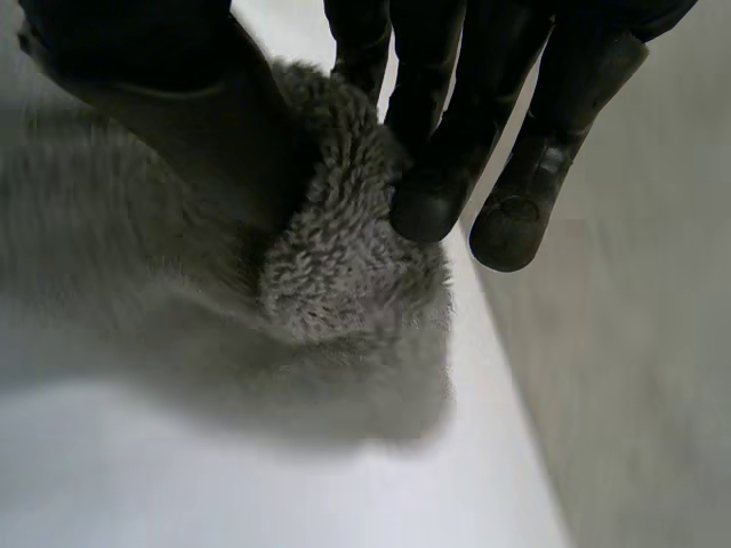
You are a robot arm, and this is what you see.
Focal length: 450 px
Camera-to-spot at (695, 209) range?
=> 515 millimeters
Give me the depth of the spot at (715, 296).
=> 505 millimeters
How far from the camera would you say the spot at (655, 514) is?
=> 535 millimeters
